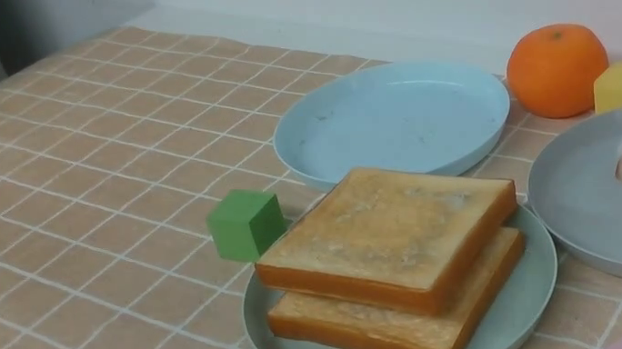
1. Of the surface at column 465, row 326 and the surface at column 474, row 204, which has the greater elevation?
surface at column 474, row 204
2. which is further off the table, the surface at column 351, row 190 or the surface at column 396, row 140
surface at column 351, row 190
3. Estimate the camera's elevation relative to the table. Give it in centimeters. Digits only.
32.3
